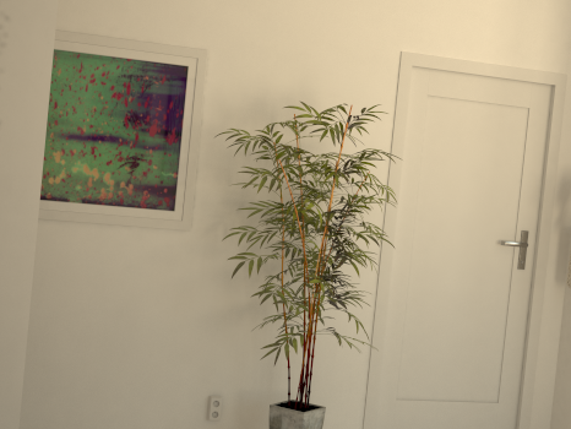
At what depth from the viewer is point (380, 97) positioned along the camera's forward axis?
18.1 ft

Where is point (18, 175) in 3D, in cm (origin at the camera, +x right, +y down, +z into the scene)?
(-82, -12, 342)

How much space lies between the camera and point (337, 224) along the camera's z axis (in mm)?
5174

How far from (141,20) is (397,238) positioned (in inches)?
66.5

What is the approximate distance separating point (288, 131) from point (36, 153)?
2.14m

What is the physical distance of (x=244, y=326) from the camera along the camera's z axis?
543 centimetres

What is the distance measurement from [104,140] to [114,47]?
0.44 metres

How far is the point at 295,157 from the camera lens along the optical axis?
16.9 ft

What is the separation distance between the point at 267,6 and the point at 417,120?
0.97m

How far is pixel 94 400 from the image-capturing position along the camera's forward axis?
5.28 m

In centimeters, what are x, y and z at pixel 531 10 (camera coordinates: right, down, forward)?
(130, -108, 568)

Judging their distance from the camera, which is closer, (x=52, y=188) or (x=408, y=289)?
(x=52, y=188)

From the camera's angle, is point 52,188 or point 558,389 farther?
point 558,389

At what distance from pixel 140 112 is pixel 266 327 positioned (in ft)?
4.03

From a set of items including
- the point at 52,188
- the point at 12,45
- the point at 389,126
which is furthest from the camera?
the point at 389,126

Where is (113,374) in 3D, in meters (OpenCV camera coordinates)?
(-0.82, 0.77, 5.29)

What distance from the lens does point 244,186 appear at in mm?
5233

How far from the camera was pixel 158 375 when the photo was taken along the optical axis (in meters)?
5.34

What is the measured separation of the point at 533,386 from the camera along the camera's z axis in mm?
5828

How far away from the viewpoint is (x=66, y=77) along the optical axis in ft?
16.8

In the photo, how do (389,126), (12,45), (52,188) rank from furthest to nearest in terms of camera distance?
1. (389,126)
2. (52,188)
3. (12,45)

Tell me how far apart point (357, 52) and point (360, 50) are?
0.02 m

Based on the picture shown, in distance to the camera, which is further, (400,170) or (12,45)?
(400,170)
